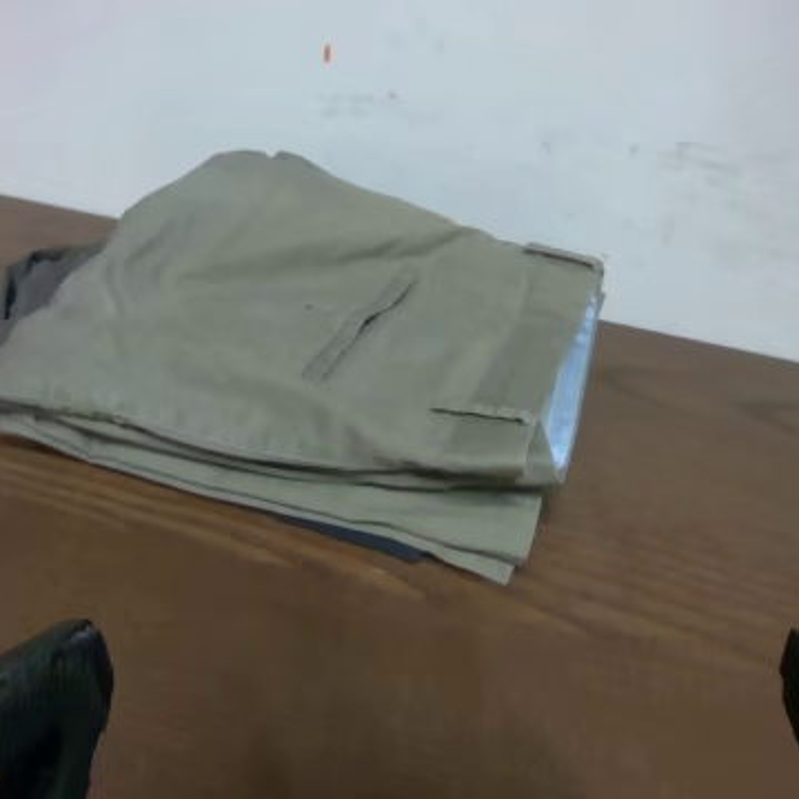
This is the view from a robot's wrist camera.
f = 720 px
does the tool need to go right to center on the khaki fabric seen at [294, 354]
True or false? false
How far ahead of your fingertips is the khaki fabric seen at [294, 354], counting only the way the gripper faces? 26.6 centimetres
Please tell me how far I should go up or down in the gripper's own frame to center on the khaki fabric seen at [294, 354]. down: 6.7 centimetres
